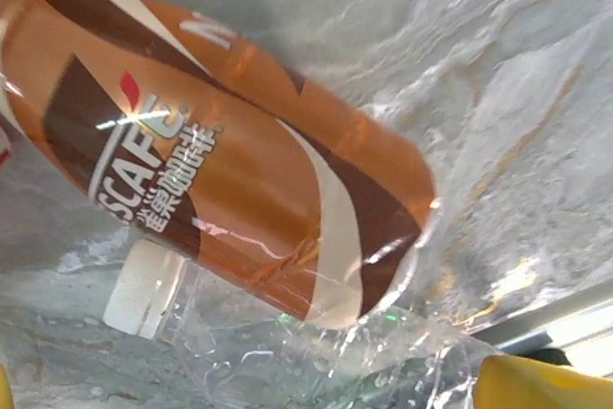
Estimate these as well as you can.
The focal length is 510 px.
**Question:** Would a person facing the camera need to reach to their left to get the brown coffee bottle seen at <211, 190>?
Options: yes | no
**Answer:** no

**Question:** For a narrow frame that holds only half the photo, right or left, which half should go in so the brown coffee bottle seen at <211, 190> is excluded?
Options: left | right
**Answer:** right

